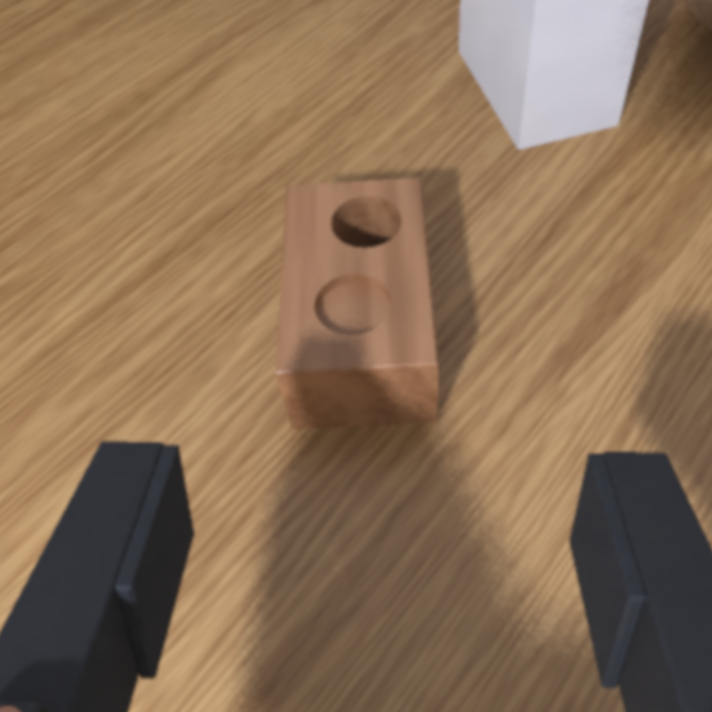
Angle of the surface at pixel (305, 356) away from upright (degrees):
90 degrees
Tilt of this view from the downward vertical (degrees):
34 degrees
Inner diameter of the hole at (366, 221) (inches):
0.8 inches
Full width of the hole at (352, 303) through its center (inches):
0.8 inches
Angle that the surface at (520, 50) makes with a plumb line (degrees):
1 degree
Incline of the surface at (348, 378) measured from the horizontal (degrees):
89 degrees
